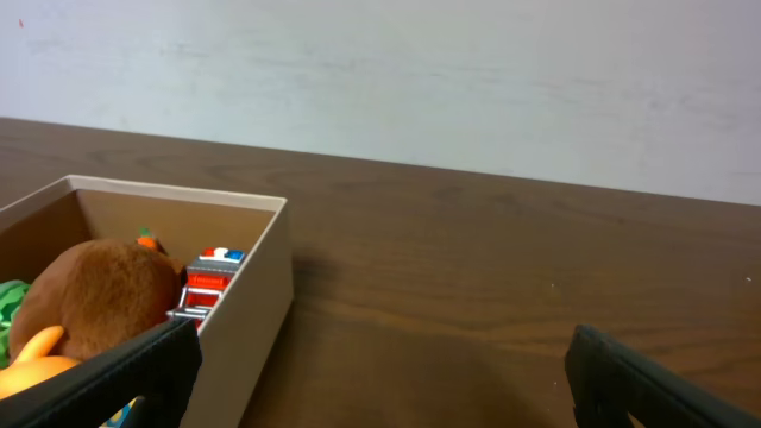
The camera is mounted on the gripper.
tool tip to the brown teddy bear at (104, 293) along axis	113 millimeters
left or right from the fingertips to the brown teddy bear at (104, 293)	left
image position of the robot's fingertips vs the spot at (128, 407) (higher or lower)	higher
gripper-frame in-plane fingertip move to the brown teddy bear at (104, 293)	left: 162 millimeters and down: 66 millimeters
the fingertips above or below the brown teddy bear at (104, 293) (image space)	below
